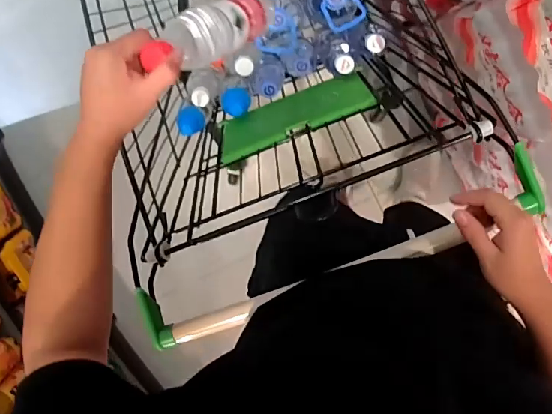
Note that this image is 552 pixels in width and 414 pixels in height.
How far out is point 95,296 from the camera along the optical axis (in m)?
0.384

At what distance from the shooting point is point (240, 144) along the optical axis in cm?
75.1

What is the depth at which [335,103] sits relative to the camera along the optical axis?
0.729 m

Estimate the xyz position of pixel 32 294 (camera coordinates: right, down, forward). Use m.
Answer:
(-0.227, 0.081, 0.381)

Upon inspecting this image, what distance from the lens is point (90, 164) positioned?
39.0 cm

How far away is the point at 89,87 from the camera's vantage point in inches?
15.24

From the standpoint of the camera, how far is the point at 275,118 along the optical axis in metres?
0.767

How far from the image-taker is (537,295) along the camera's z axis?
1.268 ft

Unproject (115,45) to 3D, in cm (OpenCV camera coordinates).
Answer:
(-14.6, -14.4, 38.0)

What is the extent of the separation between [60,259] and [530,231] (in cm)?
43.1

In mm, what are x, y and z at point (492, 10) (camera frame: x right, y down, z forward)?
(329, -303, 605)

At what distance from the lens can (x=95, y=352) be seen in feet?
1.282

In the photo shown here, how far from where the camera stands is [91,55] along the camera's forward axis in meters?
0.382
